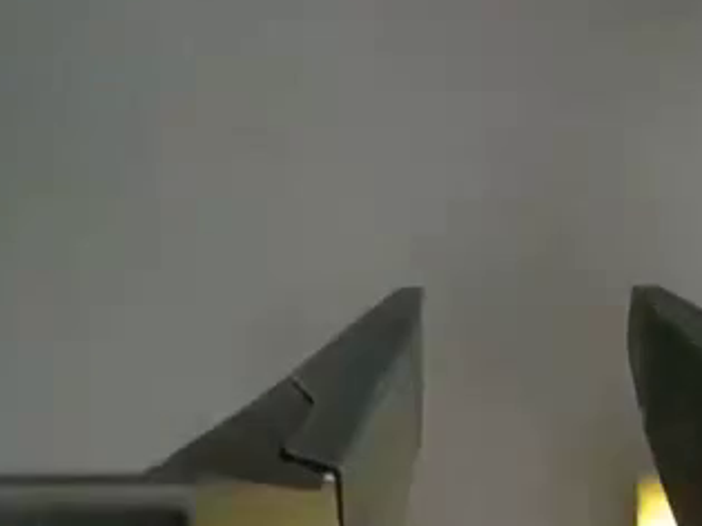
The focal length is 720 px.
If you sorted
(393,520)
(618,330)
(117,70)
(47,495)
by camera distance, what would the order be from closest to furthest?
1. (47,495)
2. (393,520)
3. (618,330)
4. (117,70)

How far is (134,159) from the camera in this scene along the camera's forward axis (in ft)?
0.776

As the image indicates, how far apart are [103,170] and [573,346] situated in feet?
0.504

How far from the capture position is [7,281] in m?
0.241

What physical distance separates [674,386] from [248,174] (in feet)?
0.546

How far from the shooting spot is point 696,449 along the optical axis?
0.081m

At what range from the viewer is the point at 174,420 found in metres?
0.232

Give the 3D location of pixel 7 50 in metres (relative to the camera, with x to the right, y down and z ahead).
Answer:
(-0.106, -0.067, 0.244)

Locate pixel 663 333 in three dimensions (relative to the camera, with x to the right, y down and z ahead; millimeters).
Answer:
(40, 9, 89)

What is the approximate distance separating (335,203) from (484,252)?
4.8 cm

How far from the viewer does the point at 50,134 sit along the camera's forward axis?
24.1cm

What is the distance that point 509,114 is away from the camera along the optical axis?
22.0 centimetres

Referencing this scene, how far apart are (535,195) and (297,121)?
0.254 feet

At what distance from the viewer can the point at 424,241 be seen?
0.730ft

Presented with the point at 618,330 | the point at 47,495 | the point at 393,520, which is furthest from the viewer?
the point at 618,330

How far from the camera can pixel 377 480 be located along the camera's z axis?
7.4 cm

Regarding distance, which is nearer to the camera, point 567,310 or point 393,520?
point 393,520

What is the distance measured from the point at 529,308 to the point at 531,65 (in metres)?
0.076

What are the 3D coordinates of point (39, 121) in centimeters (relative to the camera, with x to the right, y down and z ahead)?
(-9.5, -4.4, 24.1)

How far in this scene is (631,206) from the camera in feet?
0.701

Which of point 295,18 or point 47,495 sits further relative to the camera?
point 295,18

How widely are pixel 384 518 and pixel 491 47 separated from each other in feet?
0.574

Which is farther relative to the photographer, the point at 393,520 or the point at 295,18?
the point at 295,18
